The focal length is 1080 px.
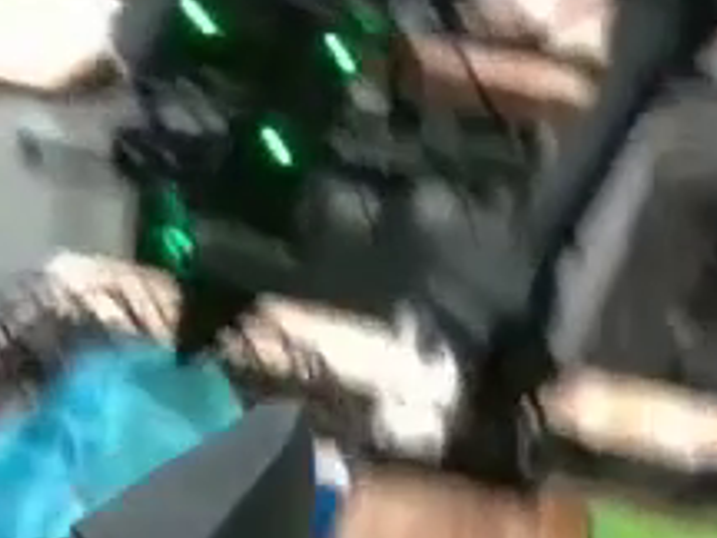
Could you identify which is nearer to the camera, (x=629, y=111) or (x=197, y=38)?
(x=197, y=38)

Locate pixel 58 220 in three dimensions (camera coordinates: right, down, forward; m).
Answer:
(-0.824, -0.134, 3.062)

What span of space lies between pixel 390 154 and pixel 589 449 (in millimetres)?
2308

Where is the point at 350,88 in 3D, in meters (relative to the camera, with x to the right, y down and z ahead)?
(-0.003, -0.094, 0.562)

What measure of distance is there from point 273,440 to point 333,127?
1.577 feet

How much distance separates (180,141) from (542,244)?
11.30 inches

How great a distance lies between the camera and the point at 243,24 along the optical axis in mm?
521

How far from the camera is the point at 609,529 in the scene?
67.0cm

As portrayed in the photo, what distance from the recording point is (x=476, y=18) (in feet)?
6.652

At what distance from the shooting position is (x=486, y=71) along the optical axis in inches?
72.56

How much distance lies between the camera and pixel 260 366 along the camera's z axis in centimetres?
87.2

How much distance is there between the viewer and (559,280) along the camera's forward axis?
75.0cm

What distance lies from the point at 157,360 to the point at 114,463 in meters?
0.095

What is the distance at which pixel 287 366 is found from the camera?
0.869 metres

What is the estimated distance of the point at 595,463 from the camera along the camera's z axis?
2.754 ft

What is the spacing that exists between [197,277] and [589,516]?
1.006 feet

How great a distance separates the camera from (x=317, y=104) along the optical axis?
0.557 m

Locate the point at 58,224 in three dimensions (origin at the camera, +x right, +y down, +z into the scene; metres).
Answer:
(-0.819, -0.124, 3.042)

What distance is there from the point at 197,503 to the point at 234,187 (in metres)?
0.490
